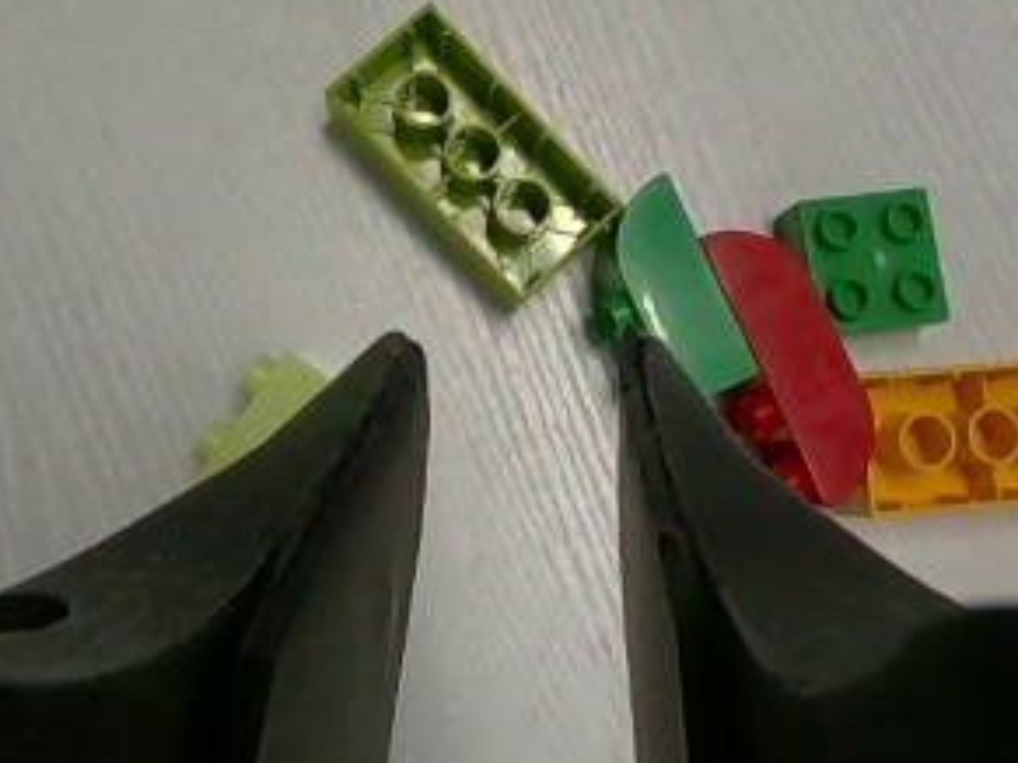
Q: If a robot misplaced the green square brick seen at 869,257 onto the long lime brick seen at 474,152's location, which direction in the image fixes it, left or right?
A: right
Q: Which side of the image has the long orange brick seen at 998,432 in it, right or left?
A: right
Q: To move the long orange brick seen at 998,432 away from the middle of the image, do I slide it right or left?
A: right
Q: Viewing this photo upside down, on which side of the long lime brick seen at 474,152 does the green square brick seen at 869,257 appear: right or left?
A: left
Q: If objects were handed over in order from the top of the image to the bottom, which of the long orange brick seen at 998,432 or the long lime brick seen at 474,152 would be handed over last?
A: the long orange brick
